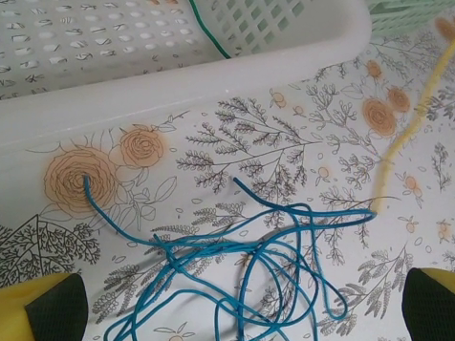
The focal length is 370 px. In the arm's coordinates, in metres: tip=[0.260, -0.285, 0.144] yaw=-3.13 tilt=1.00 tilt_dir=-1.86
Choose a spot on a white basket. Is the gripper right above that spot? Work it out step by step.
White basket: pixel (56, 17)
Spot straight below the gripper: (143, 319)
Offset right in the picture ≈ -0.079 m
Offset up in the picture ≈ 0.177 m
Picture right, in the arm's axes = (cos(yaw), sin(yaw)) = (cos(-3.13), sin(-3.13)) = (-1.000, -0.012)
Picture up, in the arm's axes = (-sin(yaw), cos(yaw)) = (0.012, -1.000)
Move = offset right × picture right + offset up × picture up = -0.079 × (-1.000, -0.012) + 0.177 × (0.012, -1.000) = (0.081, -0.176) m
Target = tip + move = (0.260, -0.285) + (0.081, -0.176) = (0.341, -0.461) m
Distance to move = √(0.081² + (-0.176)²) = 0.194 m
Lined up (within 0.02 m)? 0.194 ≥ 0.02, so no
